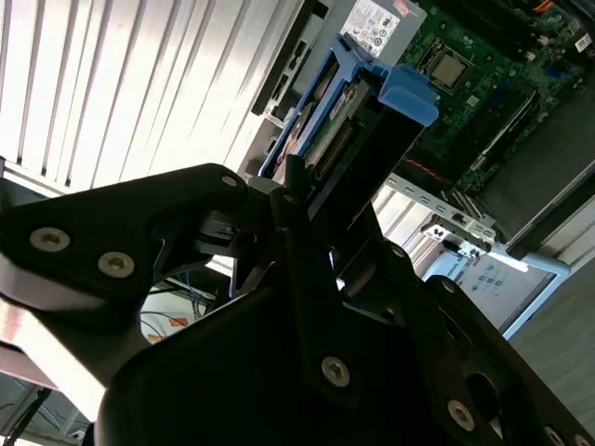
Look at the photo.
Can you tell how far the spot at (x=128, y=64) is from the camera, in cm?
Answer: Approx. 50.9 centimeters
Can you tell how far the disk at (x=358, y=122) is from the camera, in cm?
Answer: Approx. 12.5 centimeters
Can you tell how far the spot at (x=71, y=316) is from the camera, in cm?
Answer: Approx. 6.6 centimeters
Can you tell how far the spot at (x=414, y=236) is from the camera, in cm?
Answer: Approx. 63.1 centimeters
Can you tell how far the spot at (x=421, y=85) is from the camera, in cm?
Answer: Approx. 11.1 centimeters
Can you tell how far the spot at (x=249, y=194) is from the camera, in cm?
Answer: Approx. 11.5 centimeters
